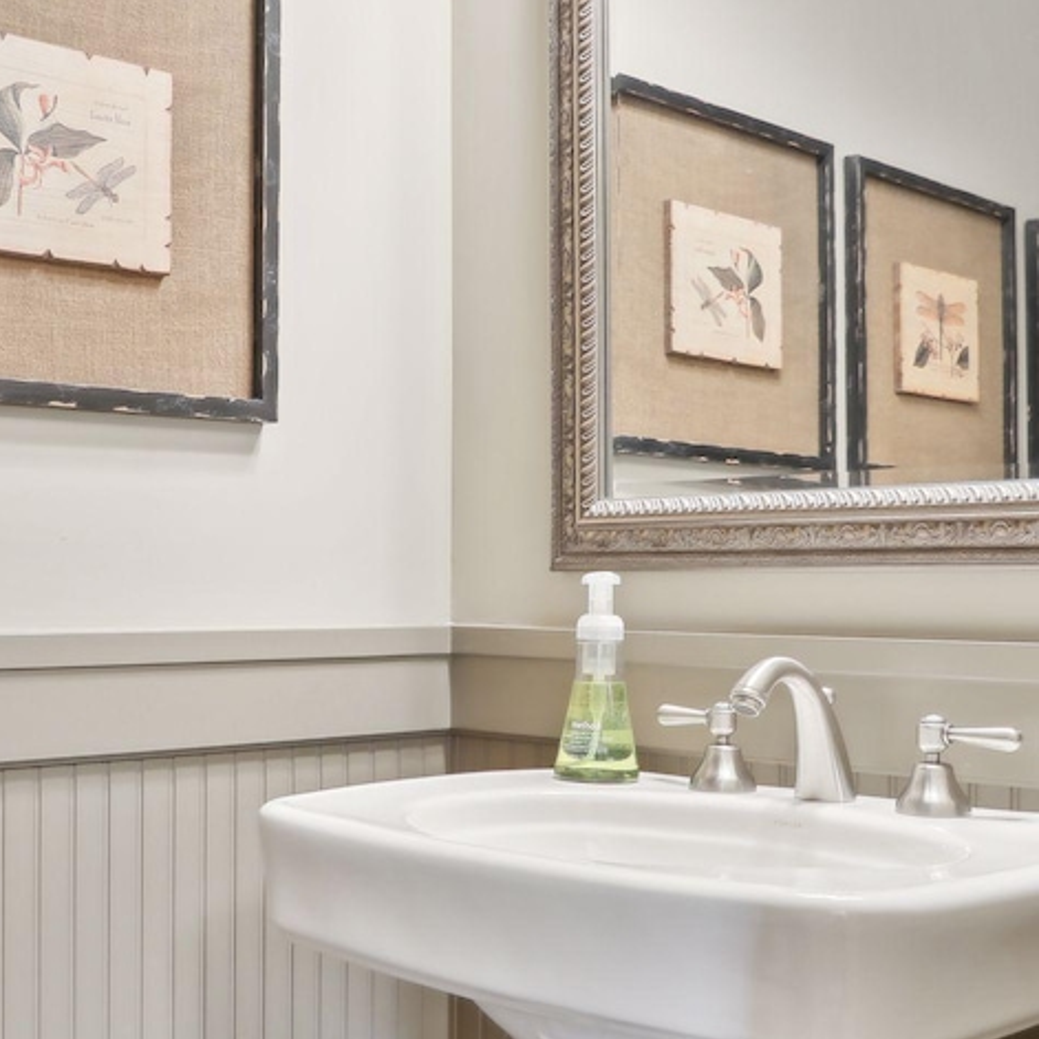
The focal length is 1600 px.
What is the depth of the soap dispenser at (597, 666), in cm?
143.9
